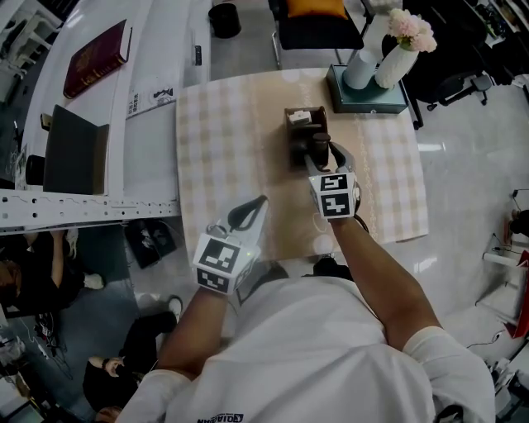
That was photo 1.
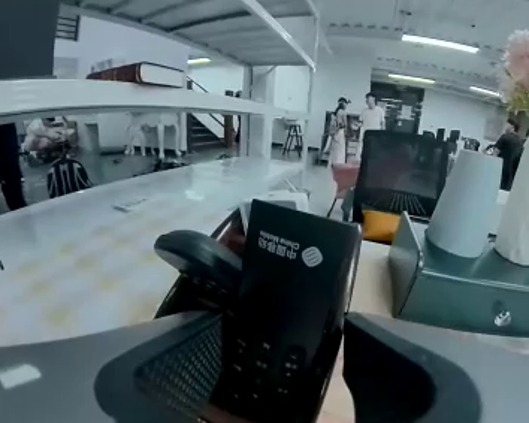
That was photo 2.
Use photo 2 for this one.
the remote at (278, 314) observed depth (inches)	3.7
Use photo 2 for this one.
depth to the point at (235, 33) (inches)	40.9
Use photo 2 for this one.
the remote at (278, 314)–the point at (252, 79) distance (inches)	84.7
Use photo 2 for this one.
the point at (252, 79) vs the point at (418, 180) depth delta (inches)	32.7
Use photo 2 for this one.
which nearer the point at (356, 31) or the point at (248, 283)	point at (248, 283)
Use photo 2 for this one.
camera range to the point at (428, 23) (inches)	91.3
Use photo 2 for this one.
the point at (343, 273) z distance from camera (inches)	3.3
